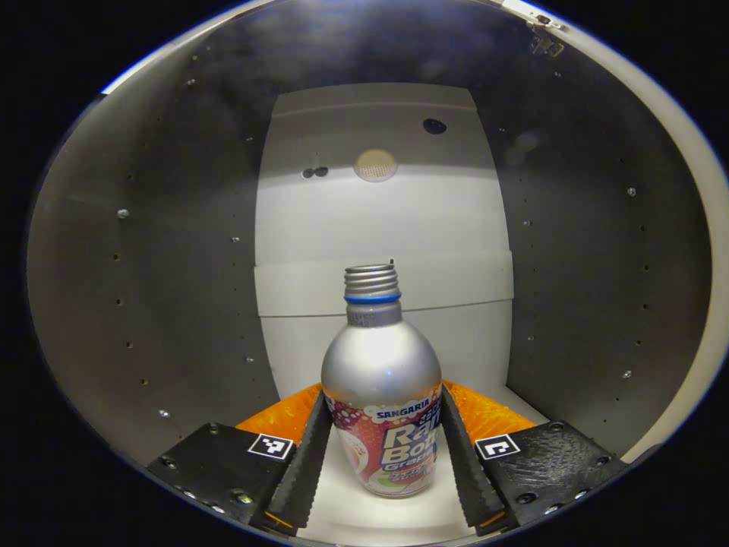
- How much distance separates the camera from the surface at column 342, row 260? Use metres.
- ~0.311m
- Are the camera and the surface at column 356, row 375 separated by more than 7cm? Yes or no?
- Yes
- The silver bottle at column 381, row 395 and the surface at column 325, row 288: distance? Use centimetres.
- ~23.0cm
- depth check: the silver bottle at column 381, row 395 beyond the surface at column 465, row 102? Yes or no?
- No
